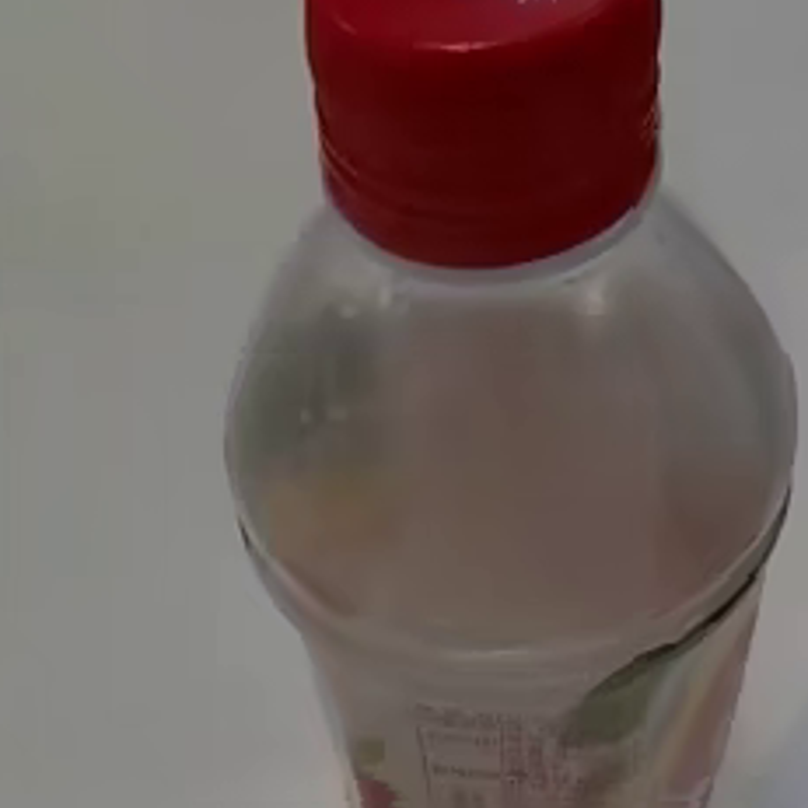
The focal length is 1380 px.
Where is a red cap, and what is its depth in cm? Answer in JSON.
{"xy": [477, 54], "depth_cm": 10.8}
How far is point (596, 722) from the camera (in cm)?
16.5
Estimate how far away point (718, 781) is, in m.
0.291
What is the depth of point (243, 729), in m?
0.313
